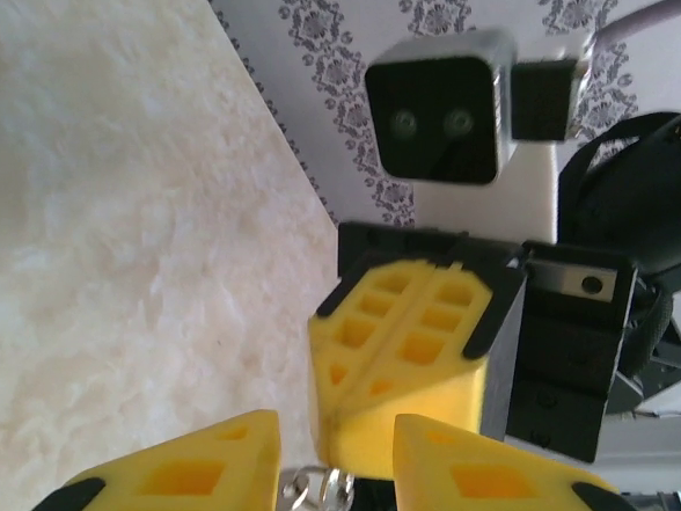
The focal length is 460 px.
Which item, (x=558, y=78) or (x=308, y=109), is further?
(x=308, y=109)

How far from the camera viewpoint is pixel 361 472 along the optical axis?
10.3cm

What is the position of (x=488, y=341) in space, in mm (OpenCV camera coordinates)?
(35, 21, 109)

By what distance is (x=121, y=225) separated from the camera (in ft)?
0.988

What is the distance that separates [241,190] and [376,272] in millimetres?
322

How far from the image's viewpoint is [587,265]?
0.472 feet

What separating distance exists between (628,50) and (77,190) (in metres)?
0.560

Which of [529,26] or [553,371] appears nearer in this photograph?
[553,371]

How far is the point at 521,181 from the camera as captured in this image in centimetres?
14.9

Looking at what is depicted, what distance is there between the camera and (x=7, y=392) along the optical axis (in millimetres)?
212

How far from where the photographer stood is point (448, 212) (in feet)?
0.541

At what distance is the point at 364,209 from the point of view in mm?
667

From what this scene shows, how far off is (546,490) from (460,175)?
0.103 meters

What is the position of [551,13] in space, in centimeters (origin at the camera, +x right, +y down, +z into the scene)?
(23.0, -26.3, 50.1)

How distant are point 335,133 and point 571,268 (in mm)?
507

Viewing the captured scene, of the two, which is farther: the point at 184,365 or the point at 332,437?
the point at 184,365

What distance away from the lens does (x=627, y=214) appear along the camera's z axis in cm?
18.8
